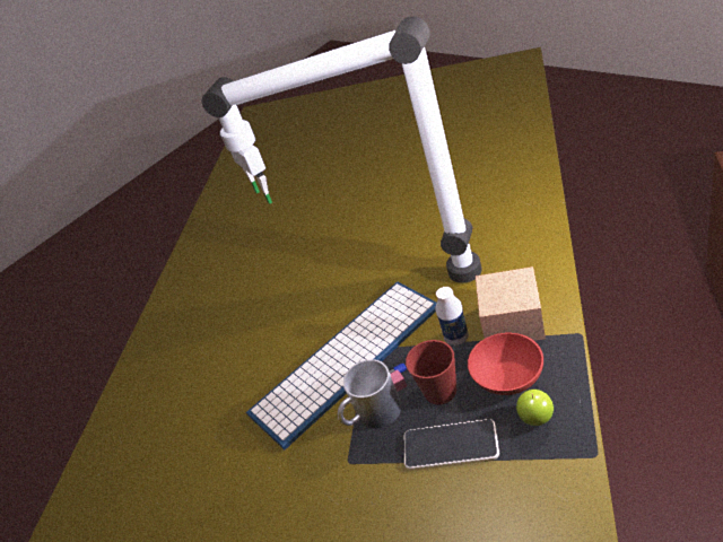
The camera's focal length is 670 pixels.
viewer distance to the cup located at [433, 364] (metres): 1.25
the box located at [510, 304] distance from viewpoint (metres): 1.25
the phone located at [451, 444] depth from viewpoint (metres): 1.16
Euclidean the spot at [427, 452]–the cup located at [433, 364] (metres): 0.17
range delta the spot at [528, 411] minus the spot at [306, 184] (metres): -0.81
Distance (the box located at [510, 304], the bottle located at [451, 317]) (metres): 0.11
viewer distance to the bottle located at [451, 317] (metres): 1.28
